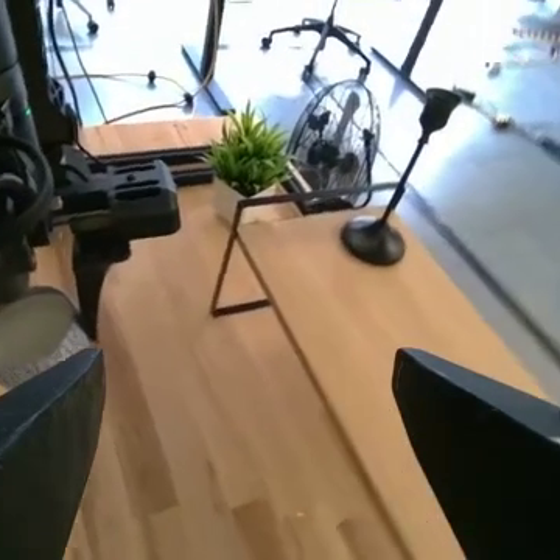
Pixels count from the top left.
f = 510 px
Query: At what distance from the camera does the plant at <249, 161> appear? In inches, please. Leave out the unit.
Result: 25.7
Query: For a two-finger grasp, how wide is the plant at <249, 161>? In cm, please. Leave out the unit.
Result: 10.3
